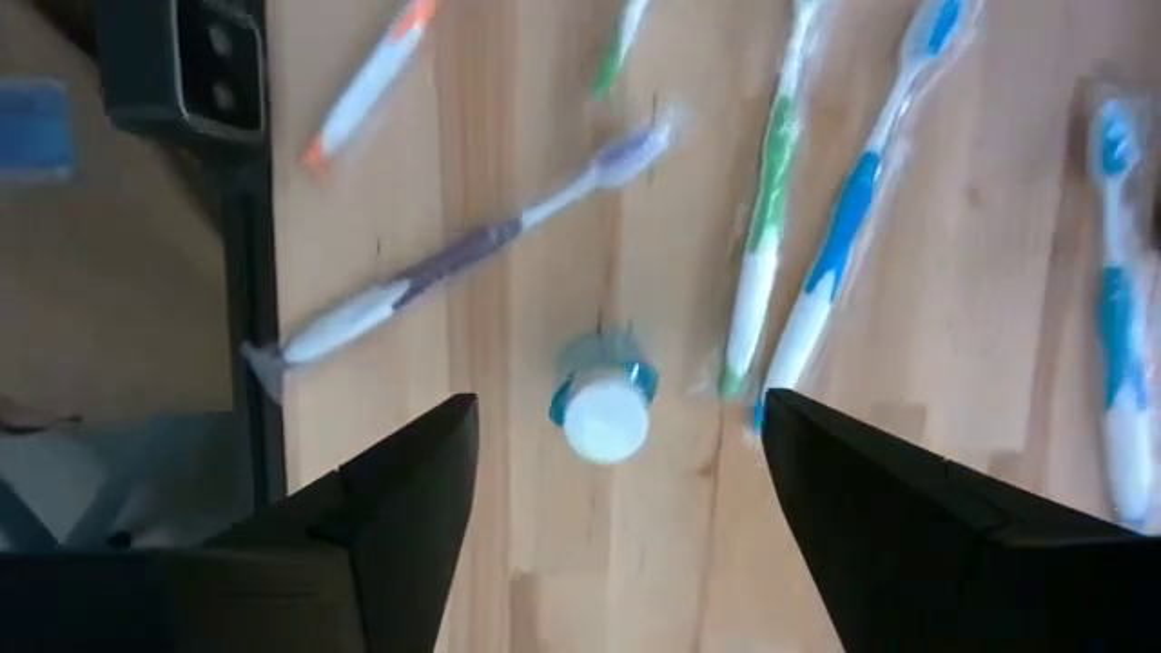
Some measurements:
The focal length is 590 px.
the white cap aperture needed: 2.2 cm
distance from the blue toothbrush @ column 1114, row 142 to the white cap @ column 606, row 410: 22.7 cm
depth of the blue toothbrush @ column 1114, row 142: 22.2 cm
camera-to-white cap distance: 15.4 cm
